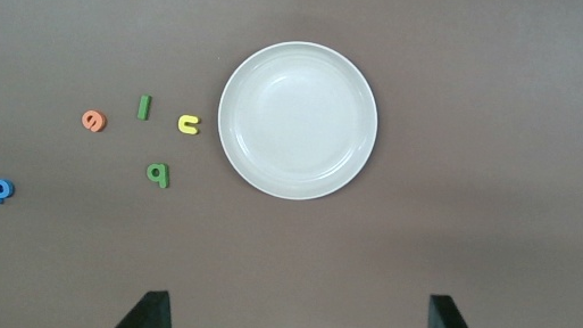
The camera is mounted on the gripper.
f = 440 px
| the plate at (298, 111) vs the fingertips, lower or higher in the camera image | higher |
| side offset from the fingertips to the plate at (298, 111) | left: 3 cm |
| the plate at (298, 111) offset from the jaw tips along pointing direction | 41 cm |
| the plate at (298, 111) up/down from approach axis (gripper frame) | up: 6 cm |
